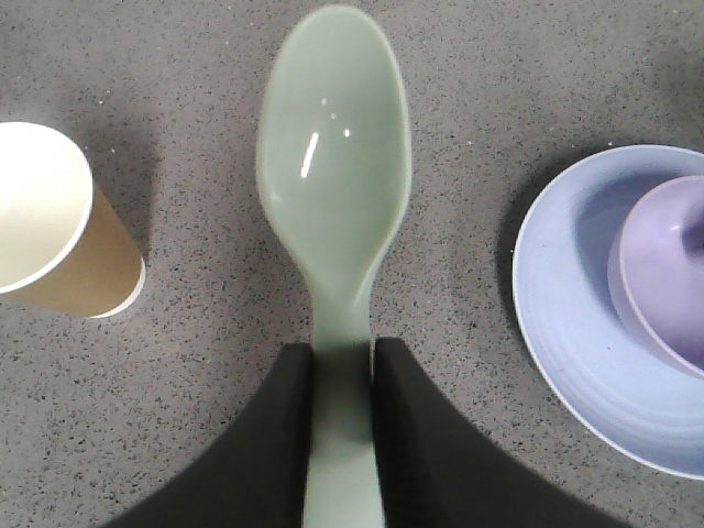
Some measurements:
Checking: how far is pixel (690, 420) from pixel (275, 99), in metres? 0.361 metres
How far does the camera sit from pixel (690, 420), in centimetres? 35.3 centimetres
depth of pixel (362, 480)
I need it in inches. 4.4 inches
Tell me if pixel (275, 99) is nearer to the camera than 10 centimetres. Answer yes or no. no
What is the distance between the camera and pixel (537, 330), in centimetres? 35.6 centimetres
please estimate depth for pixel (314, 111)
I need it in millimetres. 136 millimetres
